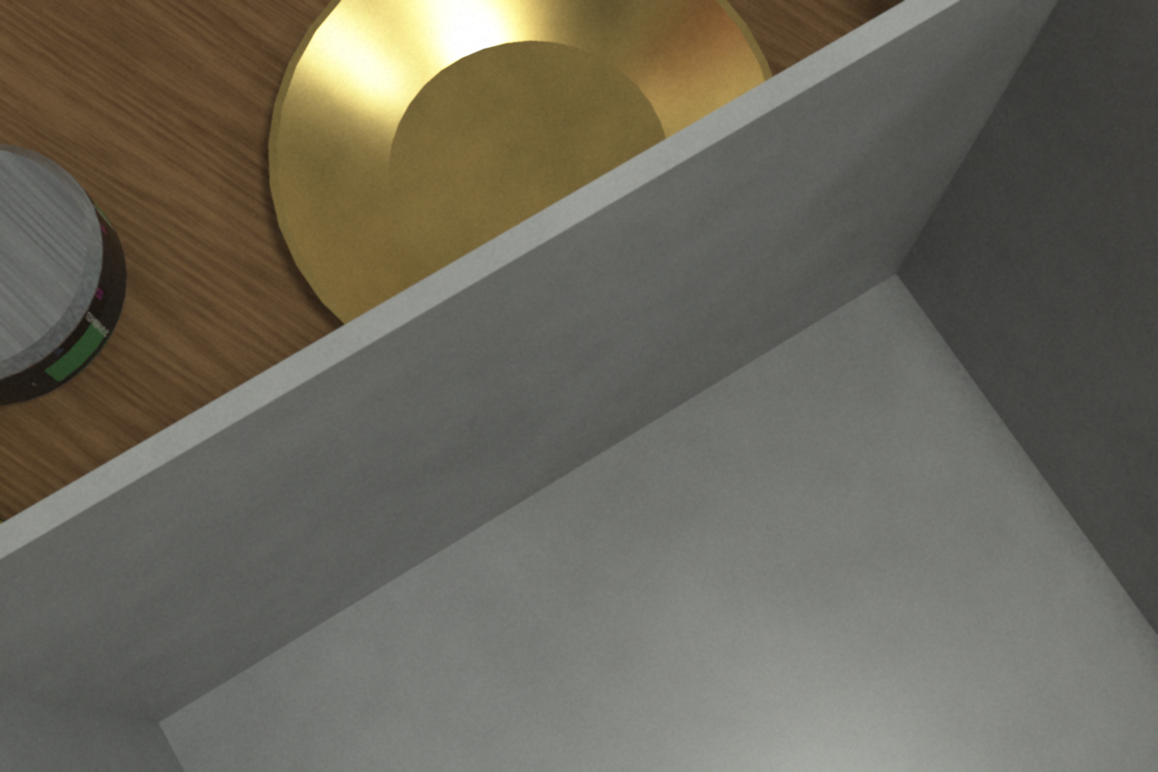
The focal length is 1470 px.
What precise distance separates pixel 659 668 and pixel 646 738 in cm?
2.2

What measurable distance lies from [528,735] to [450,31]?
0.25m

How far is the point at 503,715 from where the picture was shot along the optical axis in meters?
0.47

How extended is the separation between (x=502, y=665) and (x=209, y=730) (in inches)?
3.77

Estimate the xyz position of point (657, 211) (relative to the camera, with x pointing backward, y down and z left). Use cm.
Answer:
(-30.3, -3.6, -1.6)

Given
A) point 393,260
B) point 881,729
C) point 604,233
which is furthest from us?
point 393,260

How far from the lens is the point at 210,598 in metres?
0.37

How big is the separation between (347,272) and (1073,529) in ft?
0.84

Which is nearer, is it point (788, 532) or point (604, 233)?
point (604, 233)

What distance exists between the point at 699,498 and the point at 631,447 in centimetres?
2.9

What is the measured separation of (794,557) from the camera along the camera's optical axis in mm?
483

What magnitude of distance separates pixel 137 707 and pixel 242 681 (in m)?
0.04

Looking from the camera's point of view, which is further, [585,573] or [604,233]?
[585,573]

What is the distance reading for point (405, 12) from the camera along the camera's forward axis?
1.718 ft

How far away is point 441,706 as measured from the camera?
1.544 ft

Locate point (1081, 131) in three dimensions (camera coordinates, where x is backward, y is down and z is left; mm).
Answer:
(-354, -61, -121)

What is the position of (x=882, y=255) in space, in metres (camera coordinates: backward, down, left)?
(-0.469, -0.042, -0.097)

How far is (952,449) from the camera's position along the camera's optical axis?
1.614 feet

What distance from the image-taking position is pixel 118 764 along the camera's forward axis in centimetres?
40.2

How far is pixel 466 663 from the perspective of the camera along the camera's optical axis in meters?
0.47

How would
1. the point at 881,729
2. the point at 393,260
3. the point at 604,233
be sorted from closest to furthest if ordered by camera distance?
the point at 604,233, the point at 881,729, the point at 393,260

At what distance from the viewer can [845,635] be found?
476 millimetres
